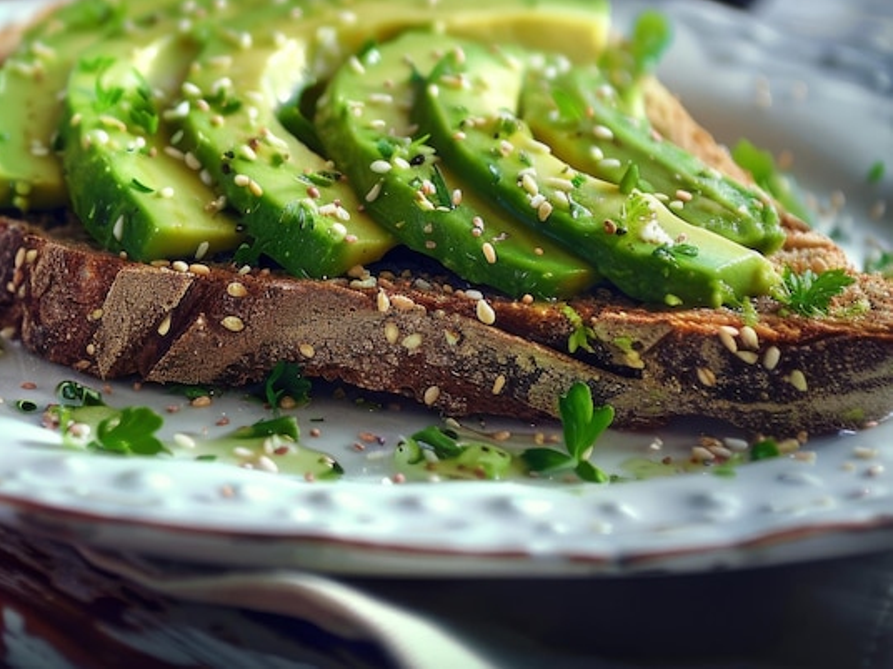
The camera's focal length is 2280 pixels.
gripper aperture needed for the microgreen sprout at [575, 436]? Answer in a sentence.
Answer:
That'd be about 12 mm.
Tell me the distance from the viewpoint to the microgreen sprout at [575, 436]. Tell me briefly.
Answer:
Roughly 323 mm from the viewpoint.
